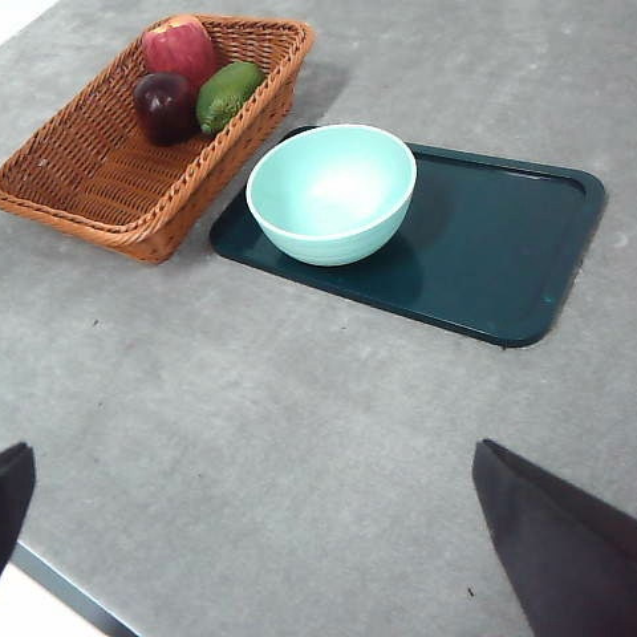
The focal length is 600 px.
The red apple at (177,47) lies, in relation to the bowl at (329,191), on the left side of it in the image.
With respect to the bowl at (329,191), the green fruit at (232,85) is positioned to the left in the frame.
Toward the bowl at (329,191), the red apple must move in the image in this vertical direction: down.
